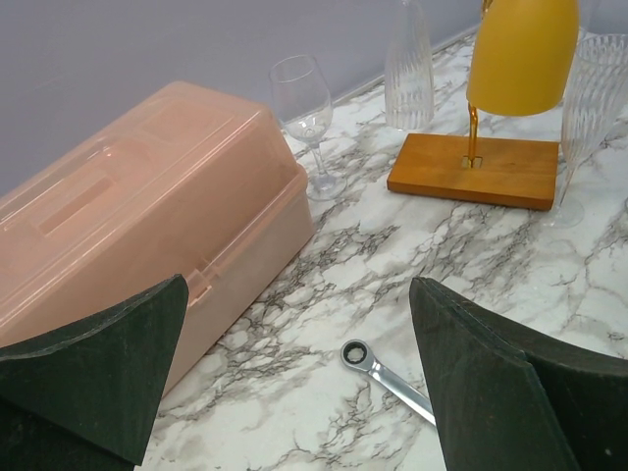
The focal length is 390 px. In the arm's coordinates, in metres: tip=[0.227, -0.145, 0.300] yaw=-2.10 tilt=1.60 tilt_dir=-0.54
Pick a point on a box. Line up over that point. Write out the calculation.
Box: pixel (188, 186)
Where the gripper would land: (380, 458)
Gap right in the picture ≈ -0.136 m
Gap up in the picture ≈ 0.194 m
Picture right, in the arm's axes = (cos(yaw), sin(yaw)) = (cos(-2.10), sin(-2.10)) = (-0.505, -0.863)
Picture up, in the arm's axes = (-sin(yaw), cos(yaw)) = (0.863, -0.505)
Move = gap right × picture right + gap up × picture up = -0.136 × (-0.505, -0.863) + 0.194 × (0.863, -0.505) = (0.236, 0.019) m
Target = tip + move = (0.227, -0.145) + (0.236, 0.019) = (0.463, -0.126) m
Distance to move = √(0.236² + 0.019²) = 0.237 m
Already lined up (within 0.02 m)? 0.237 ≥ 0.02, so no
